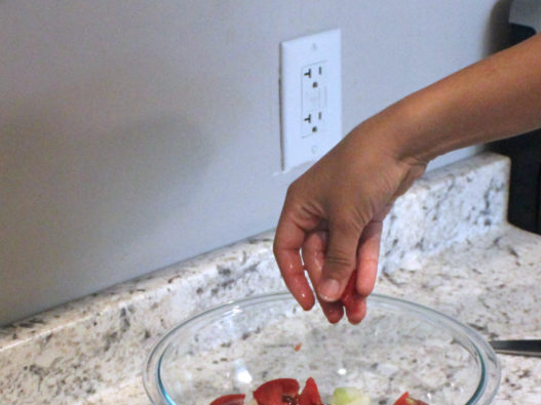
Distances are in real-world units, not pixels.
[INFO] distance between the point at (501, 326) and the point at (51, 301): 0.39 meters.
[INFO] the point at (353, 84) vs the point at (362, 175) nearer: The point at (362, 175).
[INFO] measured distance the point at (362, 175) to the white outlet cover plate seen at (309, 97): 0.29 meters.
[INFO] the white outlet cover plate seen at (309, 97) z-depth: 1.38 meters.
